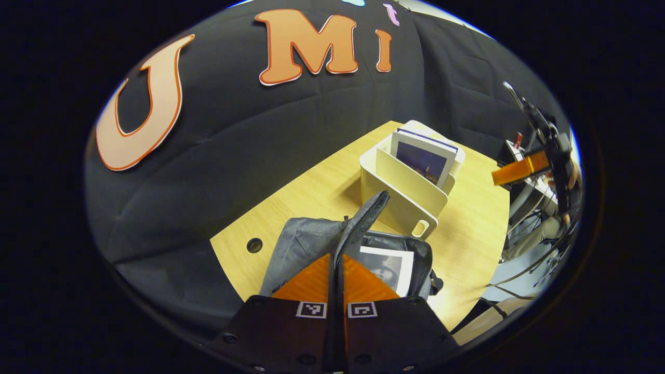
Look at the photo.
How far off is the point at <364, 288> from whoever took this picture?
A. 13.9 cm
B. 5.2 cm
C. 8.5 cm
C. 8.5 cm

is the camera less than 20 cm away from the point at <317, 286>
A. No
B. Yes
B. Yes

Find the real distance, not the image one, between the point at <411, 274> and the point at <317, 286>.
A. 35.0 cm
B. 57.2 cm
A. 35.0 cm

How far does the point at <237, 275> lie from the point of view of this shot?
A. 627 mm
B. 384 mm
B. 384 mm

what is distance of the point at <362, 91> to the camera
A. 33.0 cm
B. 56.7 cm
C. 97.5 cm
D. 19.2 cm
B. 56.7 cm

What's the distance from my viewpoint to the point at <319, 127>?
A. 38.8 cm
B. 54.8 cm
B. 54.8 cm

